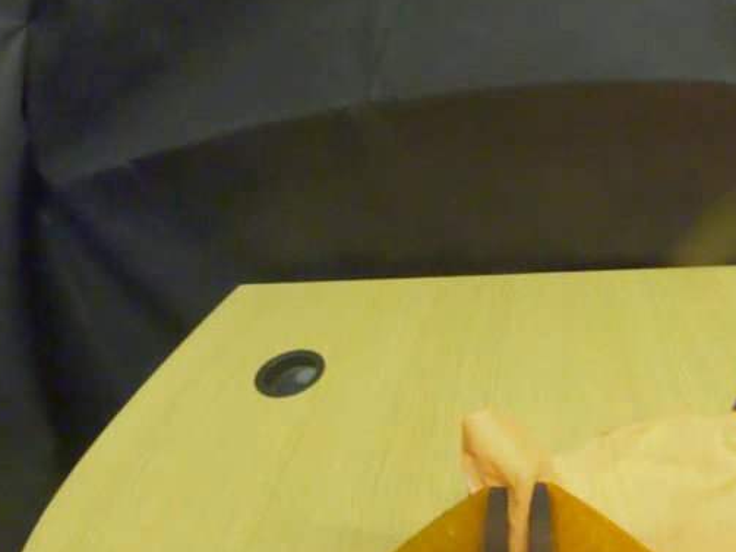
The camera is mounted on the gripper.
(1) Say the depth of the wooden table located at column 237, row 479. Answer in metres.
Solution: About 0.246 m.
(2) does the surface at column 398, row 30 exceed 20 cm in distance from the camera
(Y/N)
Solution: Y.
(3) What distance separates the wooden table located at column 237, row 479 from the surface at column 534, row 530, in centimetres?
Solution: About 20.1 cm.
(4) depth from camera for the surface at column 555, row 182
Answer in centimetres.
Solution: About 34.9 cm.
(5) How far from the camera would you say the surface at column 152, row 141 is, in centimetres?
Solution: About 49.6 cm.
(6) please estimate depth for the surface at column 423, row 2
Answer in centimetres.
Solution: About 32.2 cm.
